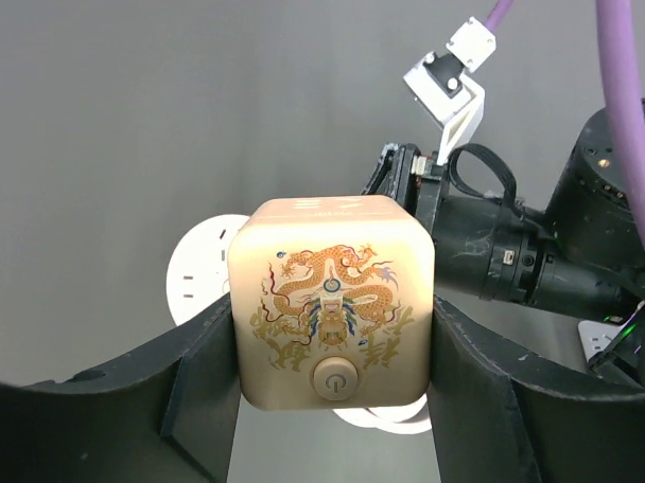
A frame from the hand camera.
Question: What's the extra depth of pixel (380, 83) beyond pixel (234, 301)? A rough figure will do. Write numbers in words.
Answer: Two hundred seventy-two millimetres.

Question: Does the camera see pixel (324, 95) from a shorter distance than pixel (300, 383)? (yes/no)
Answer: No.

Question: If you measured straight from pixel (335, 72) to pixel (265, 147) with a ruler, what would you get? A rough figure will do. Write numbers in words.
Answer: One hundred one millimetres.

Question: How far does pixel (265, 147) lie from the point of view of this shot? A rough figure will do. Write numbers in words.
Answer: Three hundred sixty-three millimetres.

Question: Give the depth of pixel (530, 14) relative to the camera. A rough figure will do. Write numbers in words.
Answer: Four hundred eighteen millimetres.

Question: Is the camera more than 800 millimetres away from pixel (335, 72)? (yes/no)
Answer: No.

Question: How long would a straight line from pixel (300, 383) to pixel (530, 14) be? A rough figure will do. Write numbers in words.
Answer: Four hundred sixty-two millimetres.

